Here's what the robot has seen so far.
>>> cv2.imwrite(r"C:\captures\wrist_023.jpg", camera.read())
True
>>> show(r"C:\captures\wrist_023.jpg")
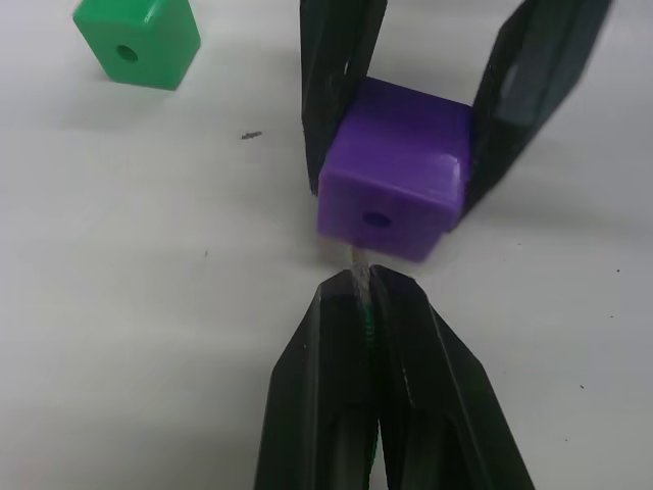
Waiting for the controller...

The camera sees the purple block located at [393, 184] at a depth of 0.076 metres.
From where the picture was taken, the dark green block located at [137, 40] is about 0.133 metres away.
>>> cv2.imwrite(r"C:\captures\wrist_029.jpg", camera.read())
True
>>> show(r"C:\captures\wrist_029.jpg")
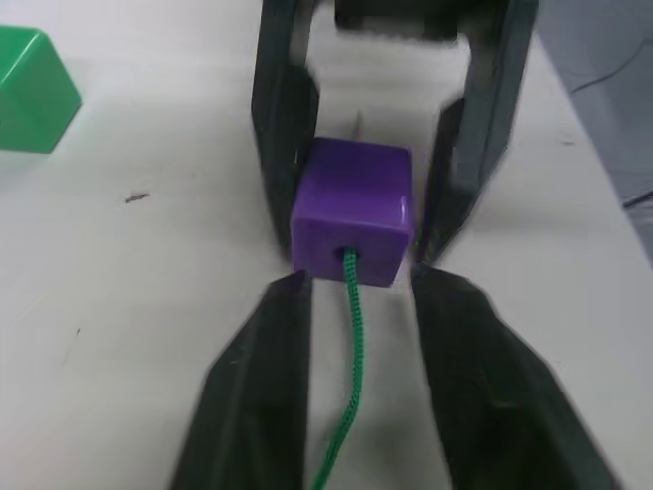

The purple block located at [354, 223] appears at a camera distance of 0.094 metres.
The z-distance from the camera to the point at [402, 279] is 0.114 metres.
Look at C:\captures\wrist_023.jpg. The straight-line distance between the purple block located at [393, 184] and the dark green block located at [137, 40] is 0.111 metres.
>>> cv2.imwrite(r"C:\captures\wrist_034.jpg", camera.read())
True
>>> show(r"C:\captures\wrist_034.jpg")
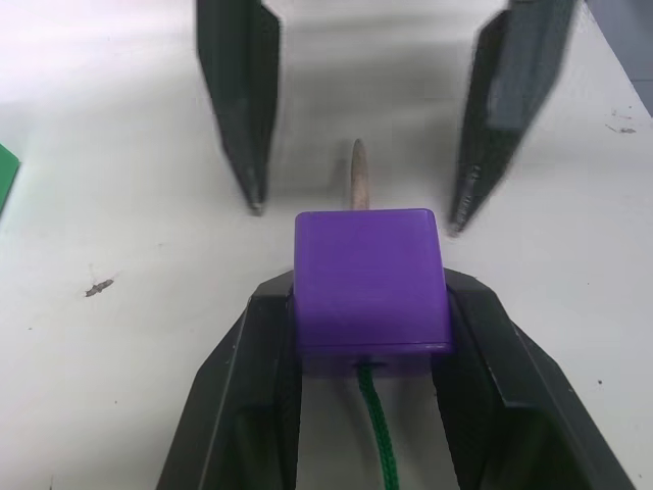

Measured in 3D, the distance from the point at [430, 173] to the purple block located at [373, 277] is 0.051 metres.
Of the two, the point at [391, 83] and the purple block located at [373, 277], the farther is the point at [391, 83].
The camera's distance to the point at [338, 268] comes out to 0.076 metres.
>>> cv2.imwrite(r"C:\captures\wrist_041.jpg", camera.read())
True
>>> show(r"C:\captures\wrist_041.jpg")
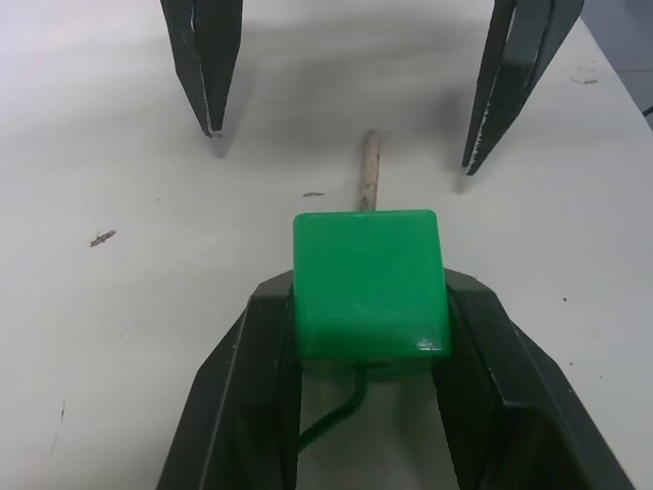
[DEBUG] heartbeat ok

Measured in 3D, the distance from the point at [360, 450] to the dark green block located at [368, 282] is 0.036 metres.
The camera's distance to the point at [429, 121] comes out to 0.123 metres.
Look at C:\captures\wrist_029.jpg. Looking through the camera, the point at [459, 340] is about 0.069 metres away.
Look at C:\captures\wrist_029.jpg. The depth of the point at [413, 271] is 0.097 metres.
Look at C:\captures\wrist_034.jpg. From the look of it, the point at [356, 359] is 0.073 metres from the camera.
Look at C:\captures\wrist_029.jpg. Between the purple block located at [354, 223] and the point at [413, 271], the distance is 0.019 metres.
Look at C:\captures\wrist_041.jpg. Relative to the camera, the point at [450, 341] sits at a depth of 0.071 metres.
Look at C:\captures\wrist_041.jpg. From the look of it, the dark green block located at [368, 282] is 0.074 metres from the camera.
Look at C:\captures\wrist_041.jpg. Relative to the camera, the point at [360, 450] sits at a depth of 0.082 metres.
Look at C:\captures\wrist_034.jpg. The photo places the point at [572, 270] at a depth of 0.099 metres.
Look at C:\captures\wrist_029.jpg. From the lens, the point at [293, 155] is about 0.101 metres away.
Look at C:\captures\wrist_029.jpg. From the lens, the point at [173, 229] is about 0.121 metres away.
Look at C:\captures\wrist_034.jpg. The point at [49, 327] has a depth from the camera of 0.100 metres.
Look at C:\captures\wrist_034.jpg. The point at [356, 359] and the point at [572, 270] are 0.063 metres apart.
